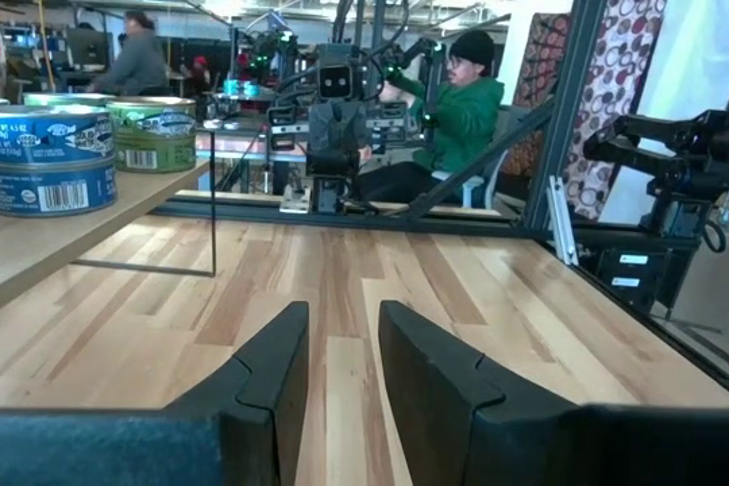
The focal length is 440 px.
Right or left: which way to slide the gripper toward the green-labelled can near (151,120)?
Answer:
left
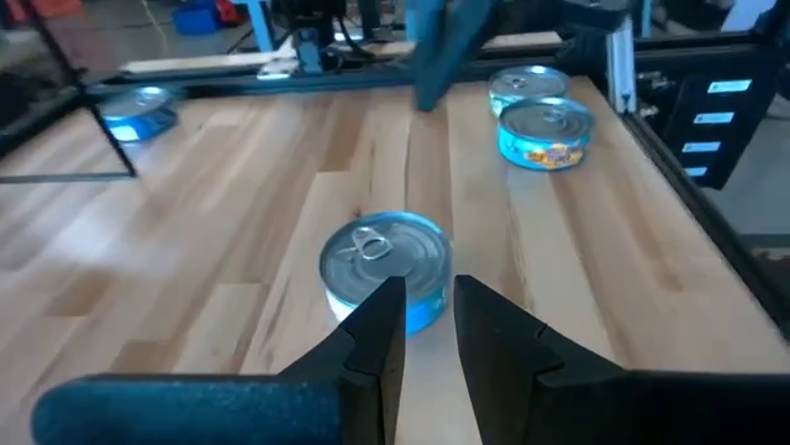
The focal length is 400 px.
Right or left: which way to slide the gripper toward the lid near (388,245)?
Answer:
left
